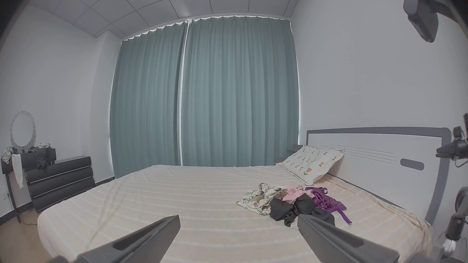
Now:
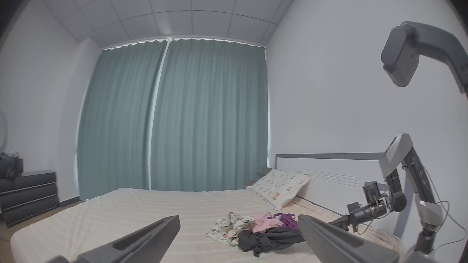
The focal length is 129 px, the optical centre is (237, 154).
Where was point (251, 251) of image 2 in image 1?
[282, 221]
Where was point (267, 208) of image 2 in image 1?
[297, 183]
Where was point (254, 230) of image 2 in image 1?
[285, 199]
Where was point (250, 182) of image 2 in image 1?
[280, 159]
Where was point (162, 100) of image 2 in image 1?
[189, 81]
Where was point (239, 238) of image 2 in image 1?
[272, 205]
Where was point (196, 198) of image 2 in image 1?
[227, 172]
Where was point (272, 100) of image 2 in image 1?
[302, 74]
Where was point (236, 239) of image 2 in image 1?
[267, 208]
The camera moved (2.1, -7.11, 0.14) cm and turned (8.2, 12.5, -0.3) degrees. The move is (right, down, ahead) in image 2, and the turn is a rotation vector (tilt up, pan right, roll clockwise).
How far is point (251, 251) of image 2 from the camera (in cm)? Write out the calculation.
In image 1: (282, 221)
Lens distortion: too large to triangulate
Depth by eye ≈ 49.8 cm
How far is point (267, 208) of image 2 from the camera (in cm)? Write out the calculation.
In image 1: (297, 183)
Lens distortion: small
Corrected for the turn = (297, 183) rotated by (-8.2, -12.5, 0.3) degrees = (267, 201)
Parallax in y = 201 - 208 = -7 px, too small to triangulate
Depth by eye ≈ 100.7 cm
